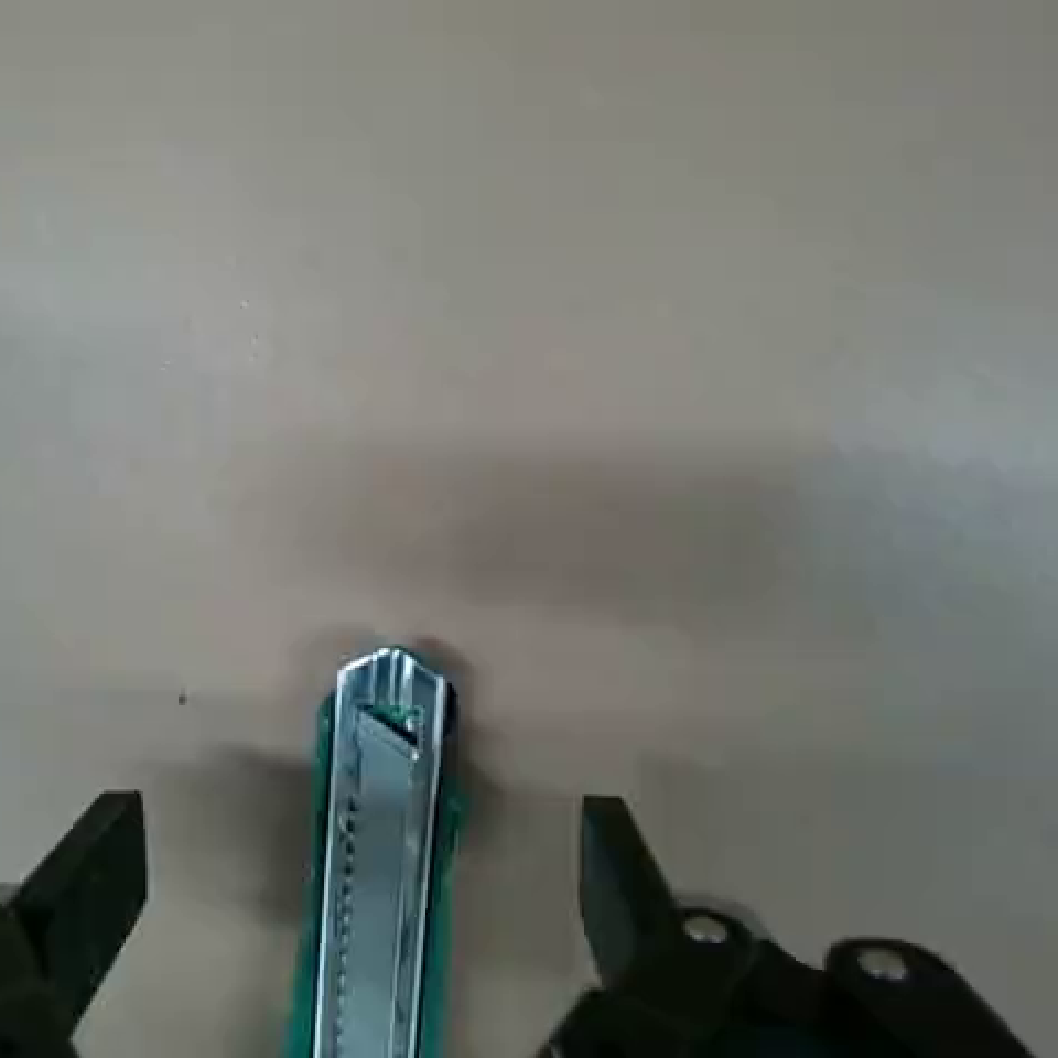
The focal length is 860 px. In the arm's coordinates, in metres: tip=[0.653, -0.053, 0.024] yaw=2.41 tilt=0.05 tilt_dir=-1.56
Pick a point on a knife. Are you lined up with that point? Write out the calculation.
Knife: pixel (391, 849)
Spot straight below the gripper: (371, 800)
Gap right in the image ≈ 0.004 m
Gap up in the image ≈ -0.009 m
Image right, in the arm's axes = (cos(yaw), sin(yaw)) = (cos(2.41), sin(2.41)) = (-0.744, 0.668)
Image up, in the arm's axes = (-sin(yaw), cos(yaw)) = (-0.668, -0.744)
Move = gap right · image right + gap up · image up = 0.004 · (-0.744, 0.668) + (-0.009) · (-0.668, -0.744) = (0.003, 0.009) m
Goal = tip + move = (0.653, -0.053) + (0.003, 0.009) = (0.656, -0.044) m
Length of the move = √(0.003² + 0.009²) = 0.009 m
Lined up (within 0.02 m)? 0.009 < 0.02, so yes
